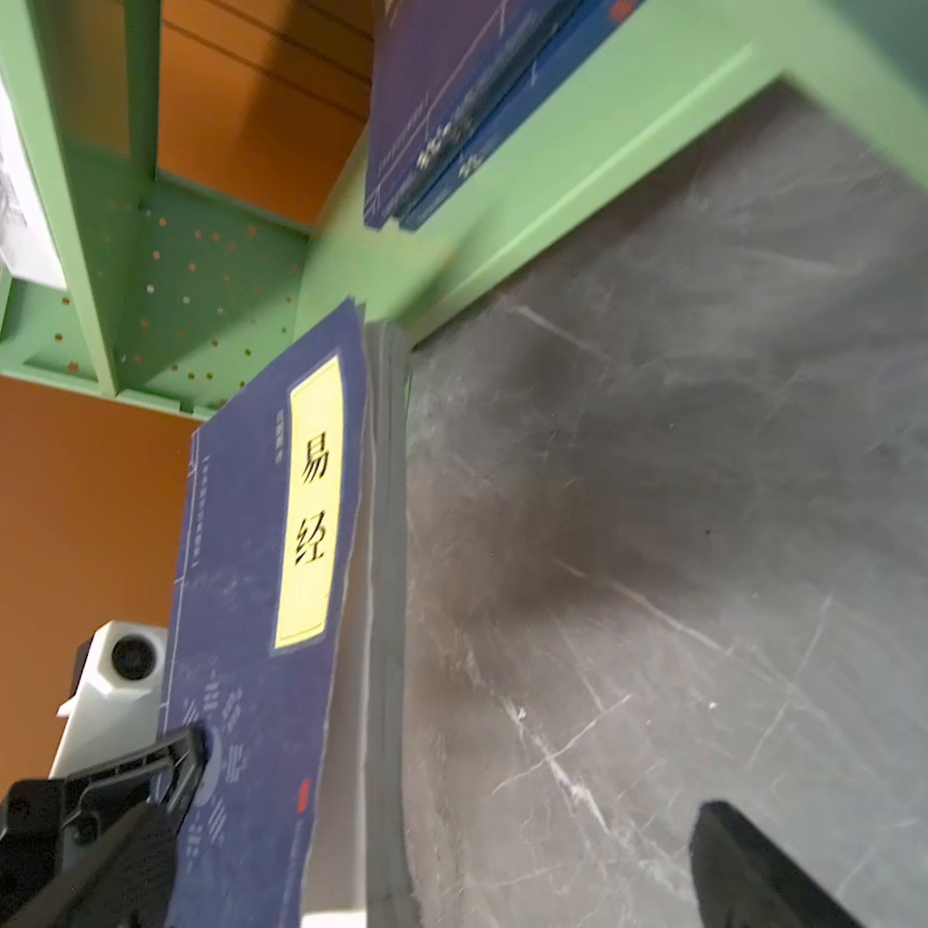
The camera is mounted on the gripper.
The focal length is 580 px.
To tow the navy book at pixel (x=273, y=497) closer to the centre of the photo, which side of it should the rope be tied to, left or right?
right
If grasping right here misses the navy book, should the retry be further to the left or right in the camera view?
left
